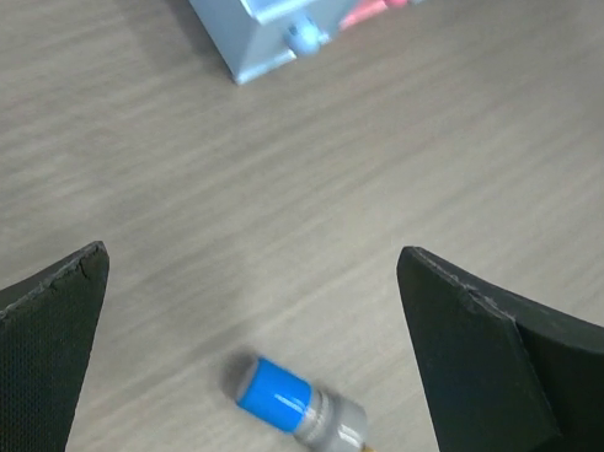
Looking at this photo, what's the depth of the blue-capped cylinder near 325,421, in cm? Leave out the unit.
24.0

Estimate the blue-capped cylinder near 325,421's real width, not how big it looks in the image. Give it in cm. Leave out the unit.
2.5

Work out how long the blue-capped cylinder near 325,421 is. Give it in cm. Leave out the unit.
6.8

